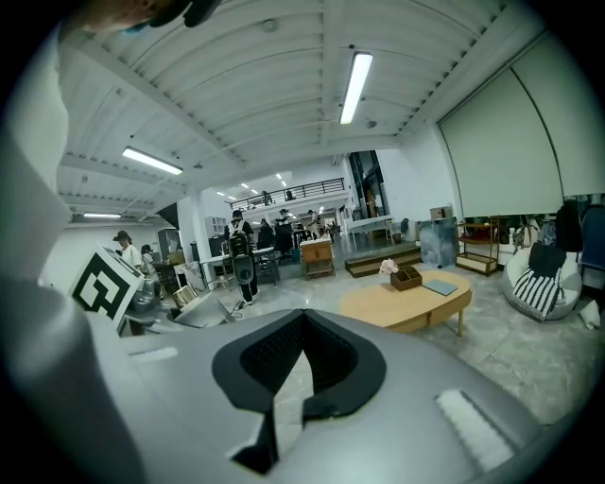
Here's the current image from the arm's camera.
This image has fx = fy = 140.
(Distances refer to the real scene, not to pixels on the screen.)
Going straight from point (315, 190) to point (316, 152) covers 8.7 ft.
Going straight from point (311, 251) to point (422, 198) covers 8.4 ft.
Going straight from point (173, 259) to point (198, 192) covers 6.6 ft.
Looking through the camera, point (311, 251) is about 8.8 ft away.
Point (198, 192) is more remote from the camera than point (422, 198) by 2.1 ft.
